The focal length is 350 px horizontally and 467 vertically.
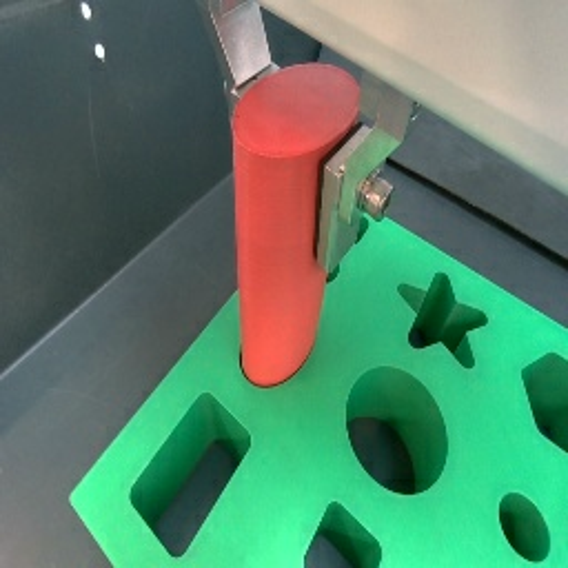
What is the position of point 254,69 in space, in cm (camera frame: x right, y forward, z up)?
(-0.8, 12.1, 5.7)

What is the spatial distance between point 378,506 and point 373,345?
6.8 cm

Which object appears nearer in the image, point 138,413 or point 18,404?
point 138,413

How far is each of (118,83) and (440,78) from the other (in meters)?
0.244

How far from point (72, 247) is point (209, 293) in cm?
10.3

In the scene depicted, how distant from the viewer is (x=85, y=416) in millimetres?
223

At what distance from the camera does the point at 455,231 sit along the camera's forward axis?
328 millimetres

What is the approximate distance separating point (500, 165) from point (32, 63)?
37.9 centimetres

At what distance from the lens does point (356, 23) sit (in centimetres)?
8.0

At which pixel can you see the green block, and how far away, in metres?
(278, 438), 0.173 metres

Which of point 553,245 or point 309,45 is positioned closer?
point 553,245

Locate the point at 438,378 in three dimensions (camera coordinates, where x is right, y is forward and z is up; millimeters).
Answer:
(90, 193, -40)

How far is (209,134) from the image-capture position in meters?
0.323

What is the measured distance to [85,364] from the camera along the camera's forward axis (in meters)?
0.242

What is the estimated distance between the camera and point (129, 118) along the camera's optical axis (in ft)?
0.859

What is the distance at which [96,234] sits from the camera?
10.34 inches

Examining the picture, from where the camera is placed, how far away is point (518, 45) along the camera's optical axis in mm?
62
